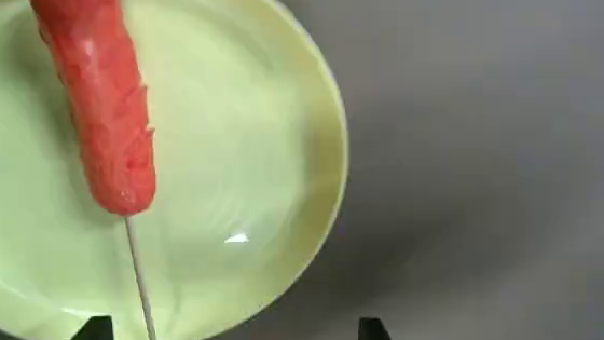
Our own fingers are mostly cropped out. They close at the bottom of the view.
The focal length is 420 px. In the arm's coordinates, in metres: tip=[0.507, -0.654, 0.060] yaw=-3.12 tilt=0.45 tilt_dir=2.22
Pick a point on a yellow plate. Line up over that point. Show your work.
Yellow plate: pixel (237, 139)
Where the gripper would land: (213, 242)
Offset right in the image ≈ 0.015 m
Offset up in the image ≈ 0.051 m
Image right, in the arm's axes = (cos(yaw), sin(yaw)) = (cos(-3.12), sin(-3.12)) = (-1.000, -0.022)
Image up, in the arm's axes = (-sin(yaw), cos(yaw)) = (0.022, -1.000)
Move = offset right × image right + offset up × image up = 0.015 × (-1.000, -0.022) + 0.051 × (0.022, -1.000) = (-0.014, -0.051) m
Goal = tip + move = (0.507, -0.654) + (-0.014, -0.051) = (0.493, -0.705) m
Distance to move = √((-0.014)² + (-0.051)²) = 0.053 m
Lined up already (within 0.02 m)? 0.053 ≥ 0.02, so no
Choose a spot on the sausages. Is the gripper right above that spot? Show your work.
Sausages: pixel (98, 86)
Where the gripper would land: (213, 242)
Offset right in the image ≈ -0.036 m
Offset up in the image ≈ 0.083 m
Image right, in the arm's axes = (cos(yaw), sin(yaw)) = (cos(-3.12), sin(-3.12)) = (-1.000, -0.022)
Image up, in the arm's axes = (-sin(yaw), cos(yaw)) = (0.022, -1.000)
Move = offset right × image right + offset up × image up = -0.036 × (-1.000, -0.022) + 0.083 × (0.022, -1.000) = (0.038, -0.082) m
Goal = tip + move = (0.507, -0.654) + (0.038, -0.082) = (0.545, -0.736) m
Distance to move = √(0.038² + (-0.082)²) = 0.090 m
Lined up (within 0.02 m)? 0.090 ≥ 0.02, so no
